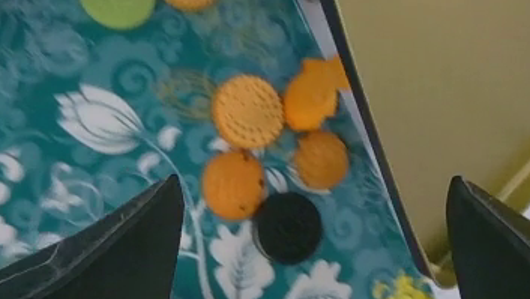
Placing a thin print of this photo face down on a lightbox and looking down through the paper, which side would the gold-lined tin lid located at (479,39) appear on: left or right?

left

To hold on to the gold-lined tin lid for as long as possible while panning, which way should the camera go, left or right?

right

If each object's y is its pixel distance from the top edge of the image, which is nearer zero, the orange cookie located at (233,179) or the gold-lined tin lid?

the gold-lined tin lid

